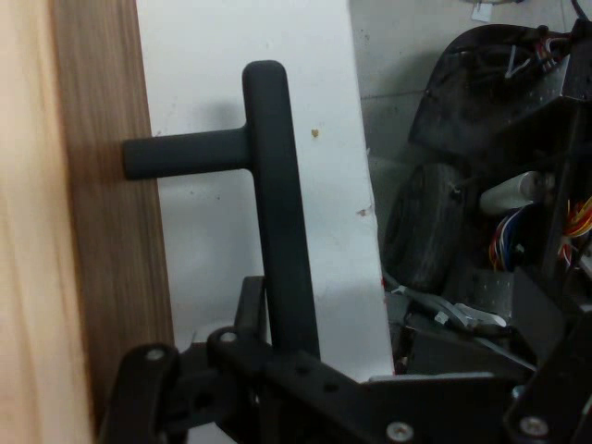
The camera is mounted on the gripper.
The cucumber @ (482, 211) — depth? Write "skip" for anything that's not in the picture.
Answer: skip
Tell me the distance from the viewpoint to the handle bar @ (277, 214). Write "skip" for anything that's not in the picture.
Answer: 17.3 cm.
